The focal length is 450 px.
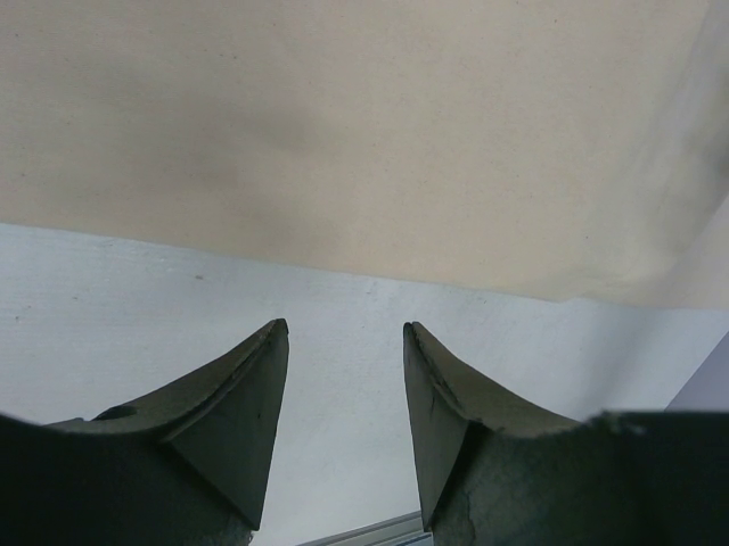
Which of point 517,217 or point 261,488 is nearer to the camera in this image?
point 261,488

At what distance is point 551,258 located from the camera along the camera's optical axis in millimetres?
349

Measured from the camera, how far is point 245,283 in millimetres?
231

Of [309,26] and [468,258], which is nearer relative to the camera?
[309,26]

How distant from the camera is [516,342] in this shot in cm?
39.2

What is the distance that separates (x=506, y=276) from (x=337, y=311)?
0.139 metres

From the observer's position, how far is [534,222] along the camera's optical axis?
315 millimetres

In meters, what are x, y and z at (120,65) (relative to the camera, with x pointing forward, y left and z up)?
(0.158, 0.086, 0.076)

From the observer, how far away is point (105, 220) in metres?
0.182

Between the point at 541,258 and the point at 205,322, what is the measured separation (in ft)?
0.813

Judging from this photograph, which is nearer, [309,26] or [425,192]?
[309,26]

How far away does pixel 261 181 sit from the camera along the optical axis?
0.205 metres

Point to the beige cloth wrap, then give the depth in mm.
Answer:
(342,137), 212 mm

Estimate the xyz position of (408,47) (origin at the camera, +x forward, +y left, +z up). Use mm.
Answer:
(204, -21, 106)

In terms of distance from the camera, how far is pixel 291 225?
0.225 metres

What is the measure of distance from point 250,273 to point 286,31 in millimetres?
112

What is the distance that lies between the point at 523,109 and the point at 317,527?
376 mm

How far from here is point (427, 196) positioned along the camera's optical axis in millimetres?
257
